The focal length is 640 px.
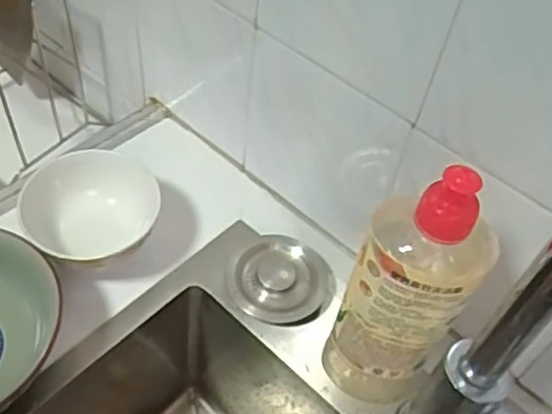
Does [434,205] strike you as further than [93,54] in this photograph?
No

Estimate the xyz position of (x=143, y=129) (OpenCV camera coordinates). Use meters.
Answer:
(-0.136, -0.079, 0.642)

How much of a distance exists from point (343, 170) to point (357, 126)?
0.058 metres

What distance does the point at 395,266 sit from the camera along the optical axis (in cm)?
36.1

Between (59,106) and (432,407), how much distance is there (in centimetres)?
55.9

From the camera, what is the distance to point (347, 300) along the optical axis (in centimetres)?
41.5

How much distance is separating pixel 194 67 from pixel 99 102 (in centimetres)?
13.1

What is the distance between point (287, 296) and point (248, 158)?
0.513 ft

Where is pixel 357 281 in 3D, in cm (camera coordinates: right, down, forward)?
(5.0, 4.6, 39.8)

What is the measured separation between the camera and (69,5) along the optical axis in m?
0.654

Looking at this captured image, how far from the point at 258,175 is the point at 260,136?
52 millimetres

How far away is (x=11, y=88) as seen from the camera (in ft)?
2.473

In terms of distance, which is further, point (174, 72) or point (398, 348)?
point (174, 72)

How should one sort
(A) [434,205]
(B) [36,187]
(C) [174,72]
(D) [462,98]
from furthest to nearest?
(C) [174,72] > (B) [36,187] > (D) [462,98] > (A) [434,205]

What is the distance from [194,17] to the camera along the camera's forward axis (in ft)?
2.039

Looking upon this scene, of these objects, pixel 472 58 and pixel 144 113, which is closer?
pixel 472 58

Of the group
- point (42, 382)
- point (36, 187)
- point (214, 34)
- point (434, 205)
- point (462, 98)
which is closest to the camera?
point (434, 205)

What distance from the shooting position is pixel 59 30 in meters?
0.718

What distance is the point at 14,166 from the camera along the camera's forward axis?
0.741m

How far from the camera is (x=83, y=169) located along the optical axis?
21.03 inches

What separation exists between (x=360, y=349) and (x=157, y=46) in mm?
425

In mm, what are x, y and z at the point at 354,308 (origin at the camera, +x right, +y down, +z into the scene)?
(50, 64, 411)

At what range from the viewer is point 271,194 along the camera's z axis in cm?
60.5
